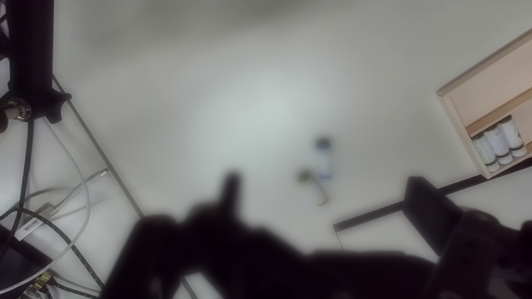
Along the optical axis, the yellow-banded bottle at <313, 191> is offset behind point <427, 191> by 424 mm.
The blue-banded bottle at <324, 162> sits 538 mm from the camera.
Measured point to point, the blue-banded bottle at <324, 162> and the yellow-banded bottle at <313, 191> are 61 mm apart.
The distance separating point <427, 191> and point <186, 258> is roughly 109 mm.
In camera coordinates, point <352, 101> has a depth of 518 mm.
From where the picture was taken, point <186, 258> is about 113 mm away.
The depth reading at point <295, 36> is 484 mm.
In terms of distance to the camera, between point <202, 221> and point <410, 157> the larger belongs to point <410, 157>.
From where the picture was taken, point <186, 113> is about 529 mm away.
